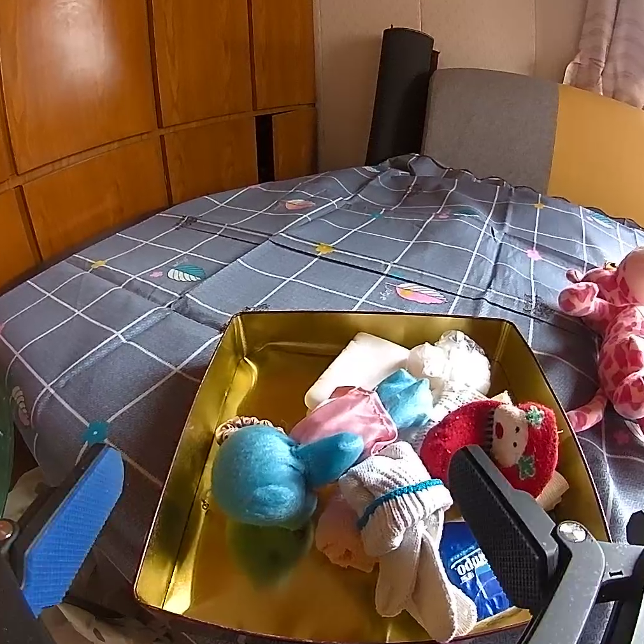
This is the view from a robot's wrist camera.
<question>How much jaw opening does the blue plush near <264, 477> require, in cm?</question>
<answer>Around 6.7 centimetres across.</answer>
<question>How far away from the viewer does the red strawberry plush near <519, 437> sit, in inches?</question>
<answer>7.6 inches, roughly.</answer>
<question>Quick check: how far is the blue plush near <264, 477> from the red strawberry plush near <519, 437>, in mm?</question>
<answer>My estimate is 149 millimetres.</answer>
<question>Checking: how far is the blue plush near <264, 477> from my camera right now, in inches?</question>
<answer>Its depth is about 7.7 inches.</answer>
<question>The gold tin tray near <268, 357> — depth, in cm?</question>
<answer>38.9 centimetres.</answer>
